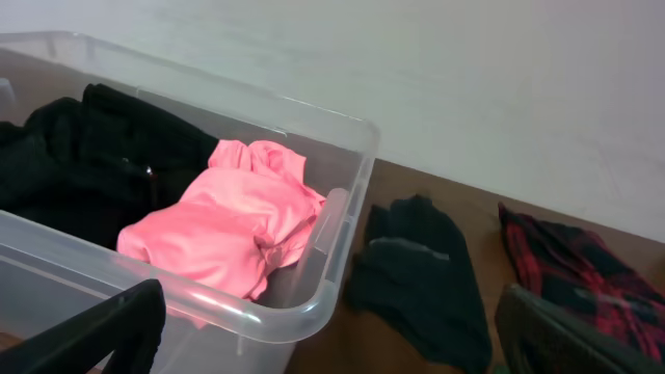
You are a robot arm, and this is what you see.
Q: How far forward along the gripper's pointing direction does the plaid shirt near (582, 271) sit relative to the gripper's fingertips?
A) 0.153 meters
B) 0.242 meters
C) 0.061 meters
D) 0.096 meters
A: B)
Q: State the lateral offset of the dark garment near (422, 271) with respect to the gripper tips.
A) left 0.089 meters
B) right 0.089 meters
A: B)
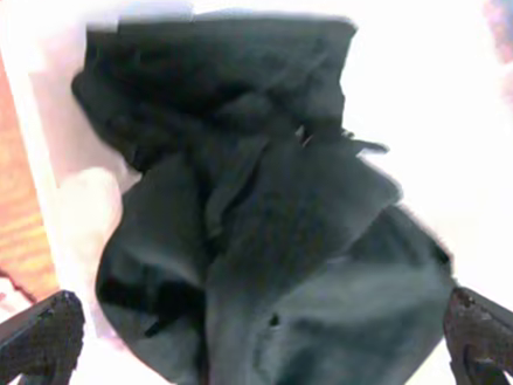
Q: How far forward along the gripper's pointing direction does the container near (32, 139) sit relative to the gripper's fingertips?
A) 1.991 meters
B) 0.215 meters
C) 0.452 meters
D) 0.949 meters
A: B)
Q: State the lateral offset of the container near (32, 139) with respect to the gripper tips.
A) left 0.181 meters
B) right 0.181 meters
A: A)
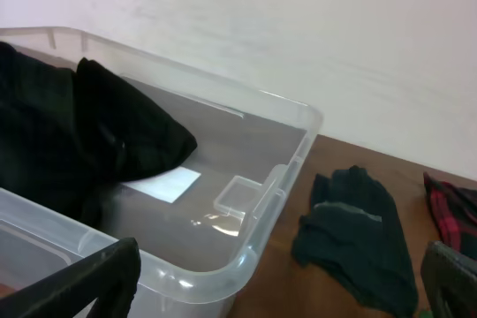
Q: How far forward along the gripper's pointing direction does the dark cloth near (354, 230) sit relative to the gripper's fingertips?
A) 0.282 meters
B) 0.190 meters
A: B)
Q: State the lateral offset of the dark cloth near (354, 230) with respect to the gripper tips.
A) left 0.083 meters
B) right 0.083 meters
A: B)
